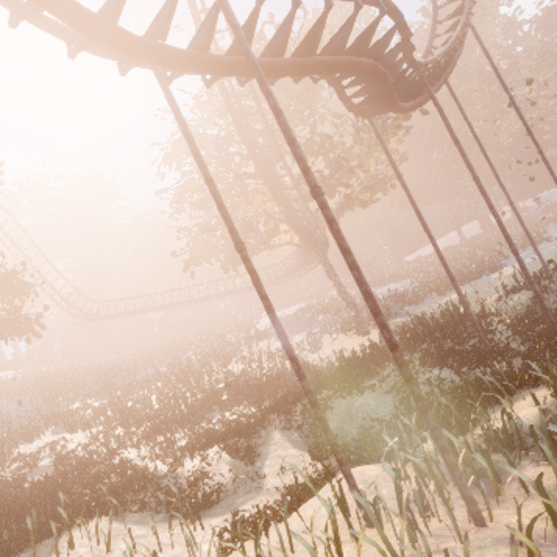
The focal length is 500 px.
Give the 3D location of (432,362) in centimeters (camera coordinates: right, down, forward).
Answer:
(513, 285, 1713)

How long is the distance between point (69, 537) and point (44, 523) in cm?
149

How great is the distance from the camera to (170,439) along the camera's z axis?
20360 millimetres

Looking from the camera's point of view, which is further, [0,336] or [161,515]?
[0,336]

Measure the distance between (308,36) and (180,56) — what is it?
321 cm

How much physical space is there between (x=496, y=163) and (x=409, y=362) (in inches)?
2483

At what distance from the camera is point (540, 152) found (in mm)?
21669

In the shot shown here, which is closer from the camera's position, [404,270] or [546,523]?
[546,523]

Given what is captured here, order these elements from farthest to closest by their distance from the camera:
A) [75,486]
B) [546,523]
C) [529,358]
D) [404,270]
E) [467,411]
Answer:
[404,270]
[75,486]
[529,358]
[467,411]
[546,523]

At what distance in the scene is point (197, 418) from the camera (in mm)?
22838

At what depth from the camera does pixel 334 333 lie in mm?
34170

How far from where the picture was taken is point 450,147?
220 ft

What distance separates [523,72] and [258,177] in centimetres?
6148

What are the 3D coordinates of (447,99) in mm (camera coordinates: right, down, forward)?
(21254, -22839, 65744)

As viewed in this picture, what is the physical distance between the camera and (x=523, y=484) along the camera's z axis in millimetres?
8374

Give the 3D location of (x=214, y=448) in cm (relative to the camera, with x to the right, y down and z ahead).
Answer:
(-215, 562, 1626)

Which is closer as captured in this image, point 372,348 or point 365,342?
point 372,348

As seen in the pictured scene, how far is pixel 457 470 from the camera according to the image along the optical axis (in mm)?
7370

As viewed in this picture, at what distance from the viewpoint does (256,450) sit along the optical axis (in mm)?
16231

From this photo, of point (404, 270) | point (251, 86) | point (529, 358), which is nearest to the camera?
point (529, 358)

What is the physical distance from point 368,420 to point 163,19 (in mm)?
12573

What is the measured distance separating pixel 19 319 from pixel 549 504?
24.1 metres

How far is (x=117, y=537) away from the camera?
1285cm
